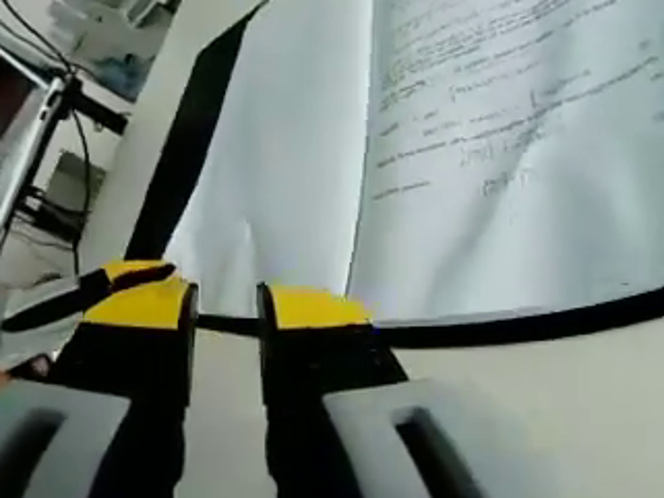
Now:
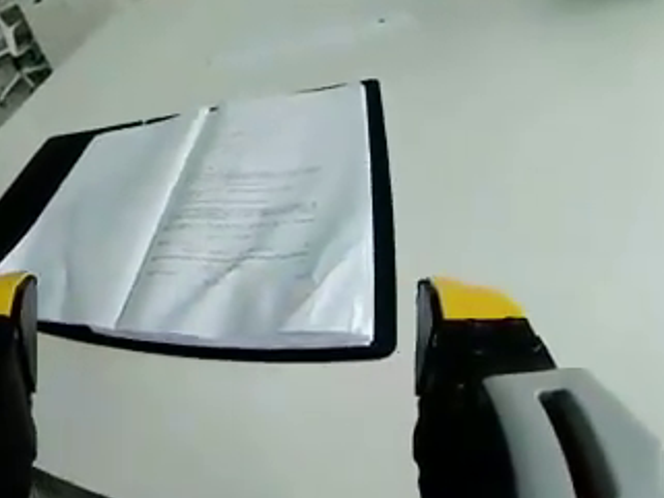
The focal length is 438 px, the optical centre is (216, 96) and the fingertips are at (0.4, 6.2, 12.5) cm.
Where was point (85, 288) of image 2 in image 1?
[283, 250]
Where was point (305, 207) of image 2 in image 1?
out of view
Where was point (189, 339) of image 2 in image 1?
[487, 318]
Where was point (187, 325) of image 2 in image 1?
[478, 289]
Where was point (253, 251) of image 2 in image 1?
[553, 90]
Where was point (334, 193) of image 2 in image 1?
out of view
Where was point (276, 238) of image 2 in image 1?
[582, 50]
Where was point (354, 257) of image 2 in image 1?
out of view
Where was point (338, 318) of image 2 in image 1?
out of view
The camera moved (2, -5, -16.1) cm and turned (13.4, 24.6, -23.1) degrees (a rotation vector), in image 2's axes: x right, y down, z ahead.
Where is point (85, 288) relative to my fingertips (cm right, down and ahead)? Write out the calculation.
Match in image 1: (283, 250)
Lens distortion: too large to triangulate
Depth by eye ≈ 33.8 cm
Right of the camera ≈ -11.2 cm
Down from the camera ≈ 16.5 cm
Offset = (right, down, depth) - fingertips = (-11.2, 16.5, 33.8) - (0.4, 6.2, 12.5) = (-11.6, 10.3, 21.3) cm
Between the fingers? no
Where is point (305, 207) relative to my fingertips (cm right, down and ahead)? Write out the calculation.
Match in image 1: out of view, so can't triangulate
Depth by eye ≈ 33.4 cm
Right of the camera ≈ 7.0 cm
Down from the camera ≈ 8.8 cm
Offset = (right, down, depth) - fingertips = (7.0, 8.8, 33.4) - (0.4, 6.2, 12.5) = (6.6, 2.6, 20.9) cm
Between the fingers? no
